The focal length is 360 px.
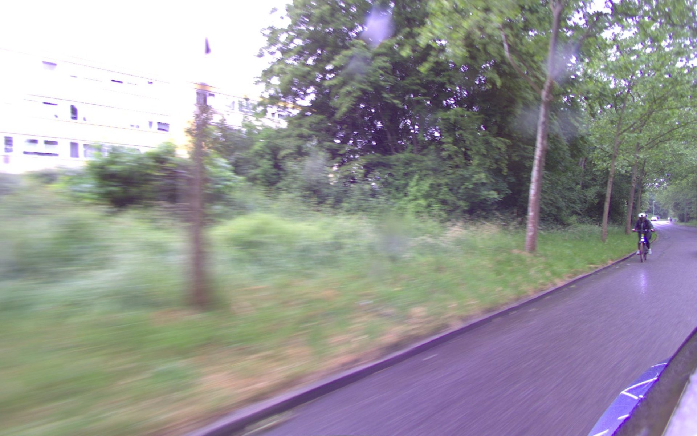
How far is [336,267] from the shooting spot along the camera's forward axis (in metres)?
7.58

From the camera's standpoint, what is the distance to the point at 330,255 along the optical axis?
7606 millimetres

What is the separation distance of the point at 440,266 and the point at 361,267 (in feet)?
6.25

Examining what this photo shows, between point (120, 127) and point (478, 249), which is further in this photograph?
point (120, 127)

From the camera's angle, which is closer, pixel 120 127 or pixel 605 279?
pixel 605 279

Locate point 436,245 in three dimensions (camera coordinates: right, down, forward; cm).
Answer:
(268, 87, 1049)

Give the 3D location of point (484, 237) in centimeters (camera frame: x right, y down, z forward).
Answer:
(453, 74, 1156)

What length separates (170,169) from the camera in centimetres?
980

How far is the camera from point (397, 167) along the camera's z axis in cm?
1742

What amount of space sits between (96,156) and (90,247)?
734 cm

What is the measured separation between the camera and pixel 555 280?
7812 millimetres

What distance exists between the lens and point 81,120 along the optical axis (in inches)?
1036

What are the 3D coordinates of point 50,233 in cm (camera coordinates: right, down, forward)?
(-480, 30, 589)

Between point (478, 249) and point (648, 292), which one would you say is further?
point (478, 249)

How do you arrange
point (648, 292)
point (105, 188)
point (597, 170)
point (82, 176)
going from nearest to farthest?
point (648, 292), point (105, 188), point (82, 176), point (597, 170)

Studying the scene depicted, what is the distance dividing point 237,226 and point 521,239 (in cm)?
994

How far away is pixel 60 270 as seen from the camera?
5387 millimetres

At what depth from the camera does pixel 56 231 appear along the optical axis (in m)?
6.02

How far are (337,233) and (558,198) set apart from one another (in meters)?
17.5

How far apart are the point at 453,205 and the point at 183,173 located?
37.2ft

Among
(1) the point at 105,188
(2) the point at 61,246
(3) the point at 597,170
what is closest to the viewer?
(2) the point at 61,246

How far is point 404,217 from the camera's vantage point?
1320 centimetres

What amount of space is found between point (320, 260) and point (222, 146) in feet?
42.7
